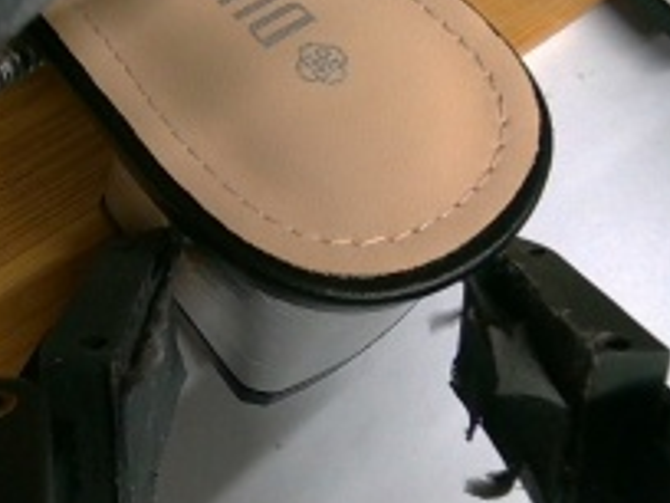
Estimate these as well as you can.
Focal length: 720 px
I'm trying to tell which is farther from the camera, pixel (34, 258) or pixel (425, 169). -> Pixel (34, 258).
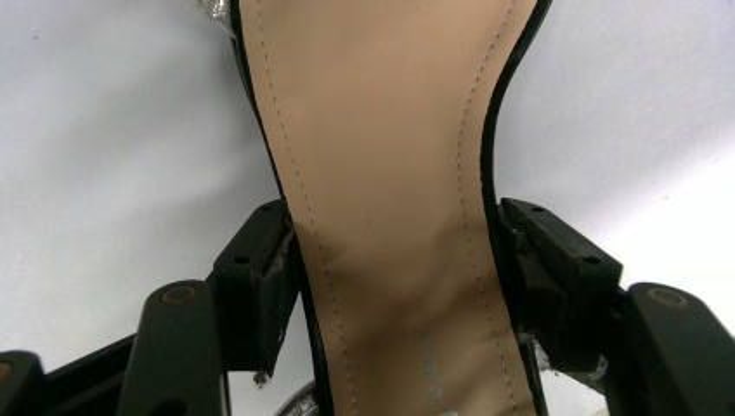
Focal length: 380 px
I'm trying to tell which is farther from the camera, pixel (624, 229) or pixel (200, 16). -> Pixel (624, 229).
